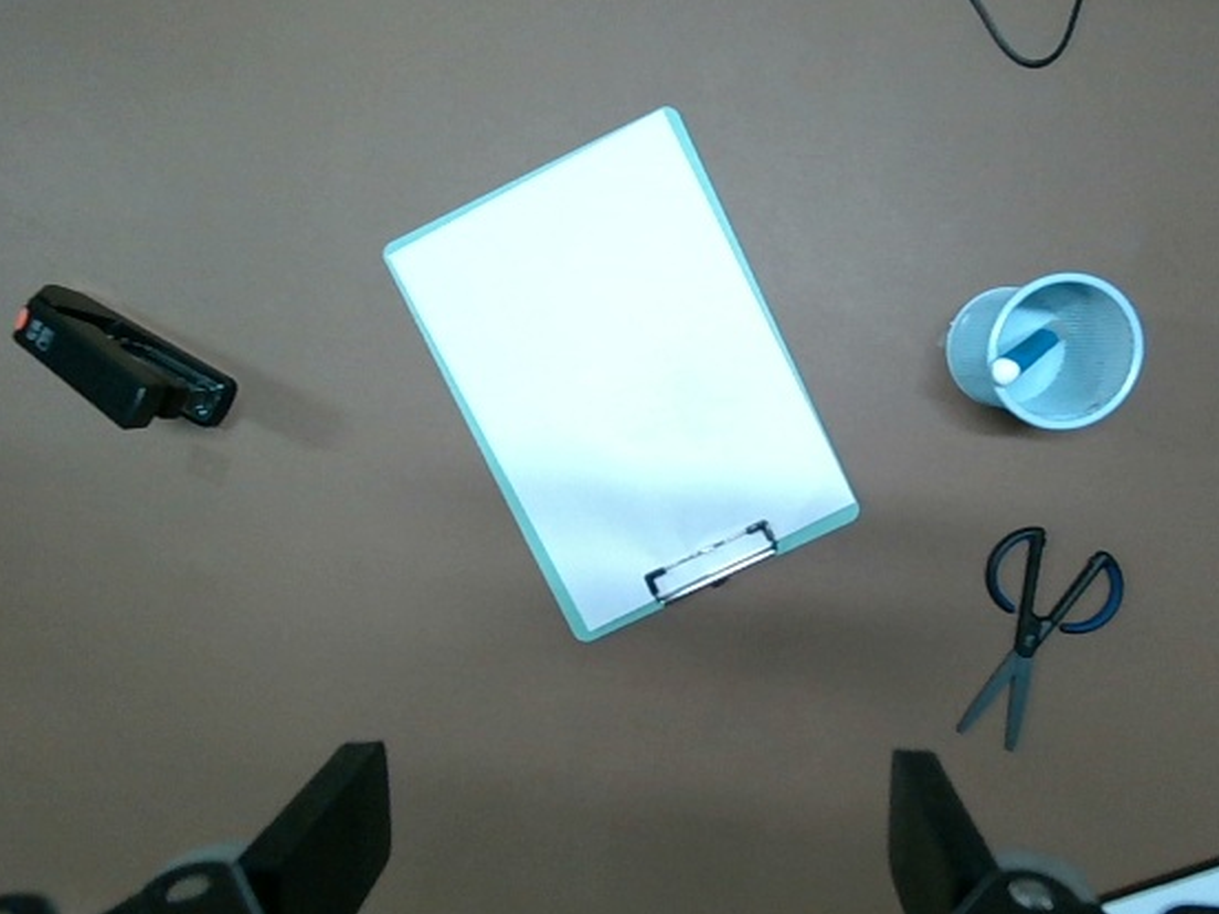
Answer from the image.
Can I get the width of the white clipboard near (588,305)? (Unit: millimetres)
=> Roughly 220 millimeters.
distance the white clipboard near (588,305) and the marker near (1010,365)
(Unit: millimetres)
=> Roughly 278 millimeters in a straight line.
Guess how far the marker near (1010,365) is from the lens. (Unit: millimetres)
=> 472 millimeters.
